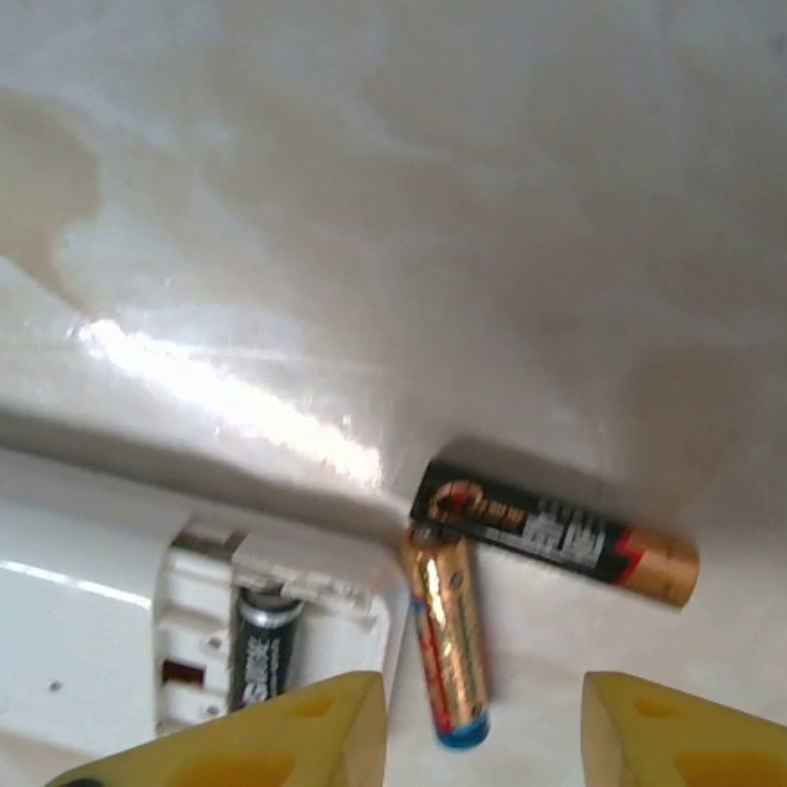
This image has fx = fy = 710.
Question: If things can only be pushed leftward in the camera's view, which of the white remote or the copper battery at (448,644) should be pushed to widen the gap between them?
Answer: the white remote

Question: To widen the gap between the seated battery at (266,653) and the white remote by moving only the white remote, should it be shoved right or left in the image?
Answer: left

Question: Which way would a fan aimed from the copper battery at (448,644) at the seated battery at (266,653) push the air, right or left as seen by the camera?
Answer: left

